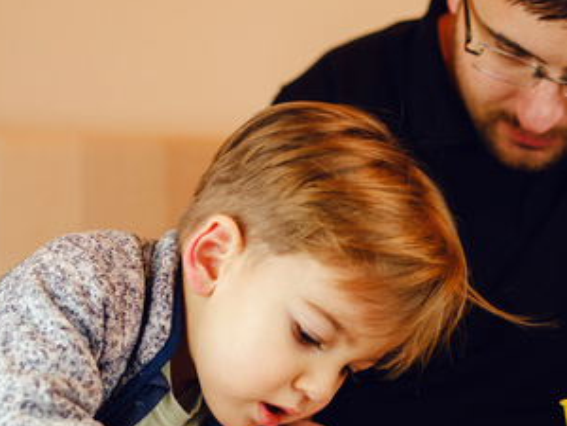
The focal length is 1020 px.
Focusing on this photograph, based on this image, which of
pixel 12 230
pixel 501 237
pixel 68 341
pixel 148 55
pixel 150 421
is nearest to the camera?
pixel 68 341

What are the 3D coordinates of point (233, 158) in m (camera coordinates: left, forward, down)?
(0.05, 0.99, -0.05)

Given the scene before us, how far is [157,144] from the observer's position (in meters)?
1.71

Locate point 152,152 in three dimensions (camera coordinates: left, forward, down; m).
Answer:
(0.22, 1.70, -0.10)

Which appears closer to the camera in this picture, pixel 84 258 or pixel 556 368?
pixel 84 258

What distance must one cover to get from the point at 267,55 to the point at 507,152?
0.76 metres

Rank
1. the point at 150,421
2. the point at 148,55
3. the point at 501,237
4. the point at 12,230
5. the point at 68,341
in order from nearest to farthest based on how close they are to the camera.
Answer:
the point at 68,341 → the point at 150,421 → the point at 501,237 → the point at 12,230 → the point at 148,55

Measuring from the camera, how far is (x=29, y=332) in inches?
30.8

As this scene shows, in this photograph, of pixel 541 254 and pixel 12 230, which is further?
pixel 12 230

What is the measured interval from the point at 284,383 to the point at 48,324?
207 mm

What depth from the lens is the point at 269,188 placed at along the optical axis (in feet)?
3.03

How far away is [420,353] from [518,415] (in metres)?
0.23

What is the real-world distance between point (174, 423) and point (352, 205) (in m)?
0.26

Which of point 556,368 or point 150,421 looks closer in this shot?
point 150,421

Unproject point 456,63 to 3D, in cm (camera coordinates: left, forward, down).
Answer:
(-21, 130, -18)

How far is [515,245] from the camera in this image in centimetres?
130

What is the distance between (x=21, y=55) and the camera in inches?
70.8

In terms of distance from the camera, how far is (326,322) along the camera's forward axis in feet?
2.80

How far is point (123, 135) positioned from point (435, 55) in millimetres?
618

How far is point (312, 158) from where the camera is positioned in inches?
36.8

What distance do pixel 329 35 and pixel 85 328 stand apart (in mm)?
1236

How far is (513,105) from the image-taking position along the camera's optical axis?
1.20m

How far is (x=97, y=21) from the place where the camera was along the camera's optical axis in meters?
1.84
